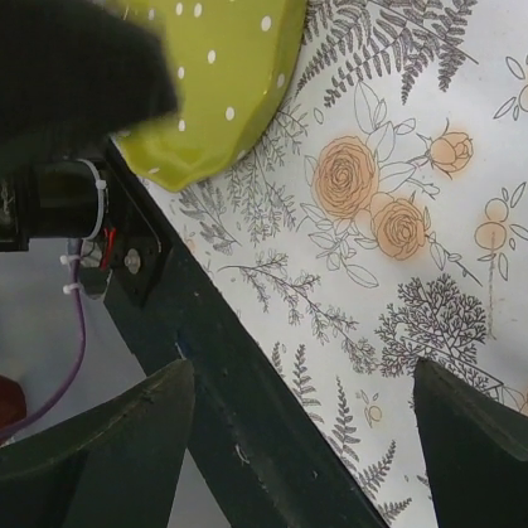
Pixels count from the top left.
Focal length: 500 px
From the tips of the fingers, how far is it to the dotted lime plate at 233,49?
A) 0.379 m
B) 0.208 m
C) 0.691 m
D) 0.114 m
B)

